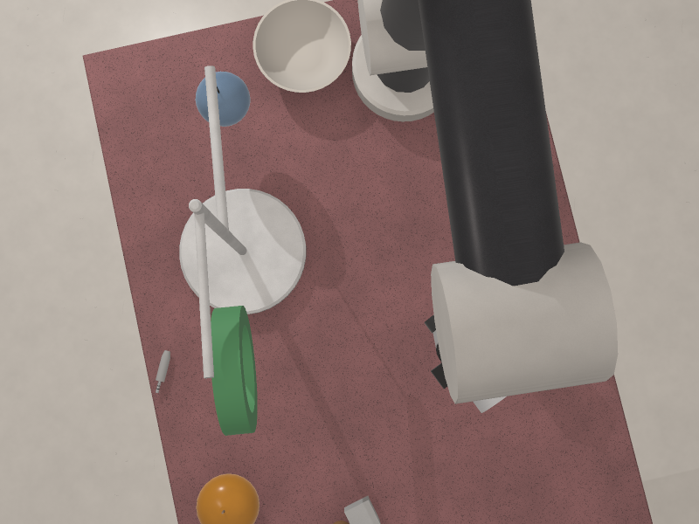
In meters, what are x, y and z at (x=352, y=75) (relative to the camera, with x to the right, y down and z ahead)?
(0.004, -0.221, 1.033)

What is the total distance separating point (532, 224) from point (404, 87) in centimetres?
48.0

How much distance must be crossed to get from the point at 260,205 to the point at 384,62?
0.797 feet

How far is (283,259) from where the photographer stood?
1008mm

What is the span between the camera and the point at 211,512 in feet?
3.057

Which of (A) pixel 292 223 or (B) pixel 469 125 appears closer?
(B) pixel 469 125

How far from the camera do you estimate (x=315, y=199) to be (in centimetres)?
103.0

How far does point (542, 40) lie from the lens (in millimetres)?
1749

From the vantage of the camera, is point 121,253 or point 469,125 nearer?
point 469,125

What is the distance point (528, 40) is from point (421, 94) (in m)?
0.465

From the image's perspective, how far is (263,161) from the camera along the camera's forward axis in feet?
3.394

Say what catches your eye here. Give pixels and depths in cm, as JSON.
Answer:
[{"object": "plug", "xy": [162, 368], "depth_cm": 99.9}]

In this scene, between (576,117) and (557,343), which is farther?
(576,117)

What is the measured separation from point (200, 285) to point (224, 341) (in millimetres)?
50

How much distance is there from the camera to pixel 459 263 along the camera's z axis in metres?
0.574

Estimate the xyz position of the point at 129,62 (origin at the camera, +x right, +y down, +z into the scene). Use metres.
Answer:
(-0.264, -0.240, 1.047)

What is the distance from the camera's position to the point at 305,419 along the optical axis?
1003mm

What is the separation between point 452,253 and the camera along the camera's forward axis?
3.356ft
